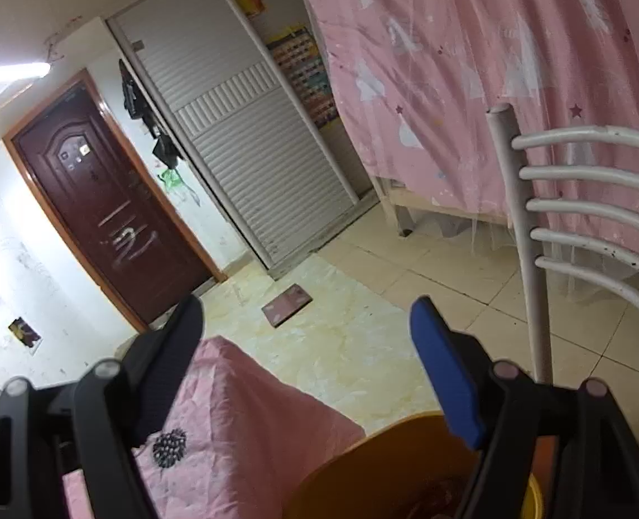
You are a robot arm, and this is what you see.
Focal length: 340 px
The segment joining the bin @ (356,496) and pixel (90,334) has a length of 2.68 meters.
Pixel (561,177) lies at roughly 0.25 meters from the camera.
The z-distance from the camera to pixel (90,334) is 2.25 meters.
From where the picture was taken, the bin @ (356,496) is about 0.33 meters away.
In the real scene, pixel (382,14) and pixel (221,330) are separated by 1.91 meters, point to point.
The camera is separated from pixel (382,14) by 1.02 meters.
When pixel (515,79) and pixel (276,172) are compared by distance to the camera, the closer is pixel (515,79).
